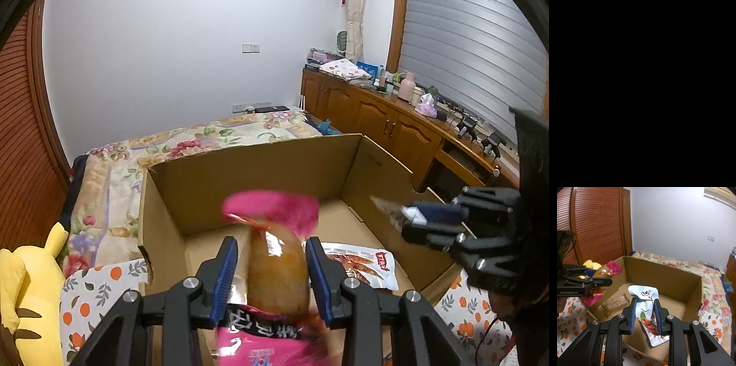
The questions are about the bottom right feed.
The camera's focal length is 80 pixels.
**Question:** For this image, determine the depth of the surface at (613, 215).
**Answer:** It's 81.2 cm away.

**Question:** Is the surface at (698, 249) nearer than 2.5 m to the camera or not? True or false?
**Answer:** True

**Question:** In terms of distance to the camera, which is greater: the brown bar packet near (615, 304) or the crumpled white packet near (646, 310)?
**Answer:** The brown bar packet, it's more distant.

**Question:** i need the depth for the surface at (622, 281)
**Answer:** Around 35.7 cm.

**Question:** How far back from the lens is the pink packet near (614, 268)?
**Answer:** Roughly 18.3 cm from the viewpoint.

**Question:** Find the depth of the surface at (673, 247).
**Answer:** Depth: 182.4 cm.

